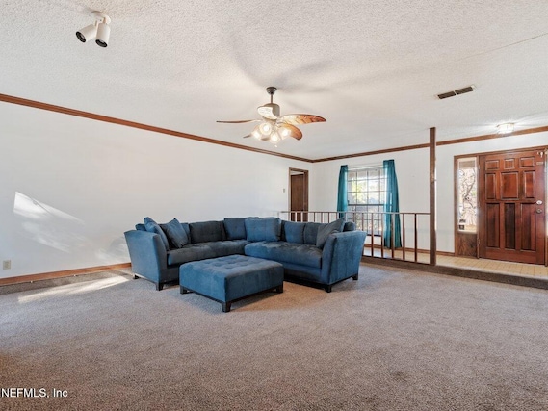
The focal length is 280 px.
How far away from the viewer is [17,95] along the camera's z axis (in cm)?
348

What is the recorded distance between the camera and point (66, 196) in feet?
12.8

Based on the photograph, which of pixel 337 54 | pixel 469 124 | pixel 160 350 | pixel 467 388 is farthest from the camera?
pixel 469 124

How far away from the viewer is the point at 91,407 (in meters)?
1.47

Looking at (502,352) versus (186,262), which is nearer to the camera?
(502,352)

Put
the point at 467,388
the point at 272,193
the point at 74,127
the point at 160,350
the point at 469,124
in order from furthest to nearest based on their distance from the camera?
the point at 272,193
the point at 469,124
the point at 74,127
the point at 160,350
the point at 467,388

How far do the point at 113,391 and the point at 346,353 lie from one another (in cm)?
152

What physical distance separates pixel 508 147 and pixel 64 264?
25.0 ft

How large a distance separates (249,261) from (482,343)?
2.34 meters

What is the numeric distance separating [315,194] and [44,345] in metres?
6.84

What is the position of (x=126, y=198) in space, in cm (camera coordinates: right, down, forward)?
(-240, -11, 450)

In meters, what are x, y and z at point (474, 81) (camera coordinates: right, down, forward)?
(2.19, -1.36, 3.09)

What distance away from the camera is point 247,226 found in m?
5.32

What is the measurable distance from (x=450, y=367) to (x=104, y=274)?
4.36 metres

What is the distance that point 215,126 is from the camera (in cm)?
484

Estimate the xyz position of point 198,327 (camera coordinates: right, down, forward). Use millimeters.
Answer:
(-667, 1084, 2462)

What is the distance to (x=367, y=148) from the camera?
21.8 feet

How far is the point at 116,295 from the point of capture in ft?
10.9

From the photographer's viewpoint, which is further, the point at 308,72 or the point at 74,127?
the point at 74,127

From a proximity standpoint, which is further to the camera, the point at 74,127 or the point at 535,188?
the point at 535,188

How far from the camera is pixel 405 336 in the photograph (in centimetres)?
233

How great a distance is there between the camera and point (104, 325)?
2.49 metres

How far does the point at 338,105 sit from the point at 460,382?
3238 mm
